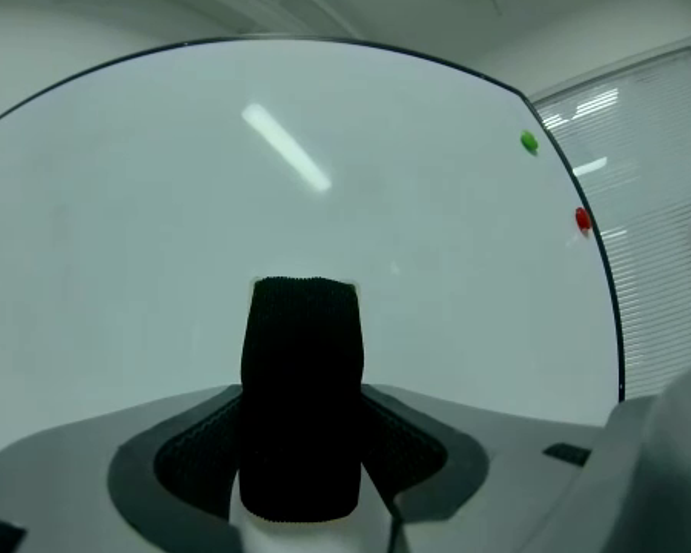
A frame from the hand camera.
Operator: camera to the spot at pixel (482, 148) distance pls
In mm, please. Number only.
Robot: 218
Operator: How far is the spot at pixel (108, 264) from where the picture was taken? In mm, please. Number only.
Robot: 105
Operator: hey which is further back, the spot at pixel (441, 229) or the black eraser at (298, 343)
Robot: spot at pixel (441, 229)
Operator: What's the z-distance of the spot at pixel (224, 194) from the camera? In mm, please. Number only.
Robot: 138
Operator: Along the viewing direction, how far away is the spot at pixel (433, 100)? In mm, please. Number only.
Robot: 227
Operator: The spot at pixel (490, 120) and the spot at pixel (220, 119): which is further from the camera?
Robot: spot at pixel (490, 120)
